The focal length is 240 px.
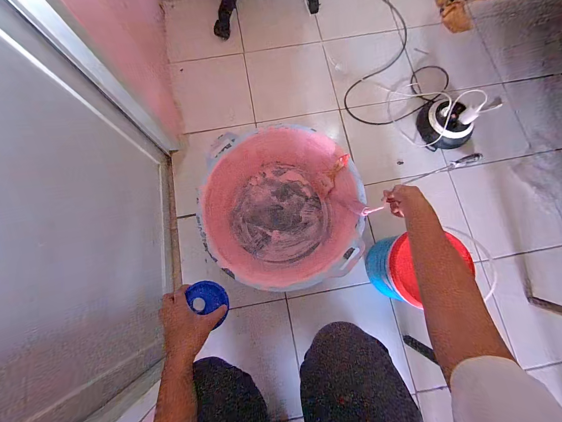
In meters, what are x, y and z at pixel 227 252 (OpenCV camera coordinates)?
(-0.137, 0.105, 0.612)

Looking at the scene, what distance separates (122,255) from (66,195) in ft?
0.60

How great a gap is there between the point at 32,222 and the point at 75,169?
15.0cm

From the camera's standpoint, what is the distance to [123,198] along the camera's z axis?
0.60 m

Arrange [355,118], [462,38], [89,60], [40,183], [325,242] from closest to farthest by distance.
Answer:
[40,183] → [89,60] → [325,242] → [355,118] → [462,38]

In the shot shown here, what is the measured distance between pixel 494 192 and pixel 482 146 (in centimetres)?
22.2

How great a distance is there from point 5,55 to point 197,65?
0.64m

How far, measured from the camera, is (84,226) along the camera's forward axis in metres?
0.48

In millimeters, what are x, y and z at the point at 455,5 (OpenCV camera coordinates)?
(646, -761, 884)

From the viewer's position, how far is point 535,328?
712mm

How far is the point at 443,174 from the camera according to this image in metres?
0.81

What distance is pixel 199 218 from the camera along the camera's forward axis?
59.6cm

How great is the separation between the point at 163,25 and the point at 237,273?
1001 mm

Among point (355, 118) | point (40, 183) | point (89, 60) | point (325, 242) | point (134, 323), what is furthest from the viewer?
point (355, 118)

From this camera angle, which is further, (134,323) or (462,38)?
(462,38)

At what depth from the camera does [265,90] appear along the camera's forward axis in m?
0.91

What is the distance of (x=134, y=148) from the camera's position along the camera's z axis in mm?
649

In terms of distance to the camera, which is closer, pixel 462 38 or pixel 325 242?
pixel 325 242

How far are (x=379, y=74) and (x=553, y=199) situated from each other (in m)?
0.73

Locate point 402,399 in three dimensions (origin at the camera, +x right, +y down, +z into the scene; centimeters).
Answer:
(18.8, 29.3, 37.1)

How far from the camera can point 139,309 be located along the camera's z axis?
23.67 inches

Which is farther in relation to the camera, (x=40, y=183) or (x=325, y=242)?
(x=325, y=242)

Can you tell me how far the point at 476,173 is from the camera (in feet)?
2.58
